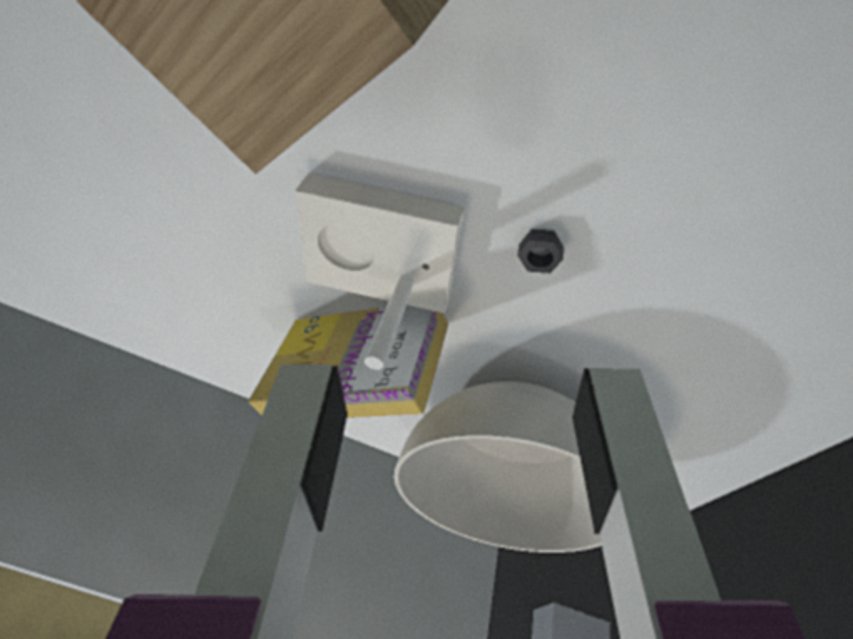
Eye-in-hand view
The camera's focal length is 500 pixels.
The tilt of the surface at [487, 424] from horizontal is 87°.
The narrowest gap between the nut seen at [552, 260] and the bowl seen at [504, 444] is 0.080 m.
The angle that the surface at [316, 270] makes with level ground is 0°.
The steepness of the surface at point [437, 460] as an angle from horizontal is 60°.
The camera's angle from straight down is 49°.
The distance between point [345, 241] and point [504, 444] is 0.202 m.
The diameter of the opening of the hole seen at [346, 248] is 0.030 m.
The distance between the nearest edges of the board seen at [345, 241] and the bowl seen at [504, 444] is 0.057 m.
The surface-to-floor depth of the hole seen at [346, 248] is 0.003 m.
